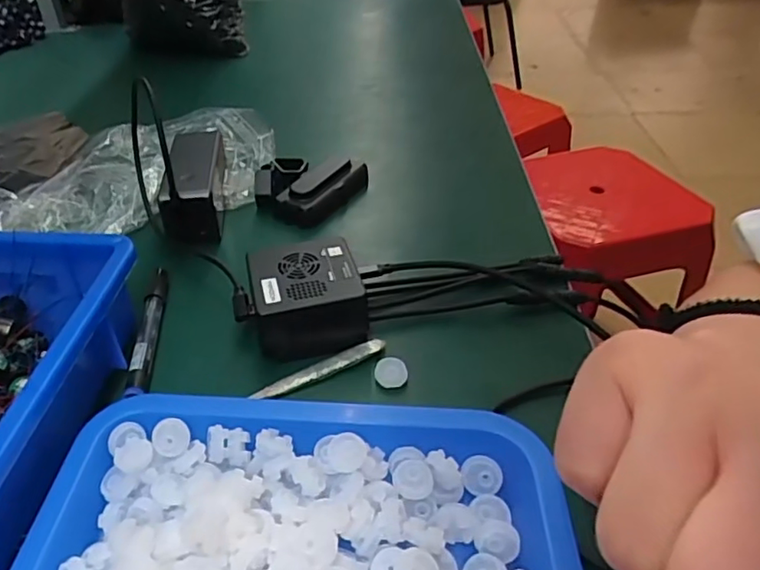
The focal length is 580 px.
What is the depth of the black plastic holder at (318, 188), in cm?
57.6
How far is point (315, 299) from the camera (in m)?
0.39
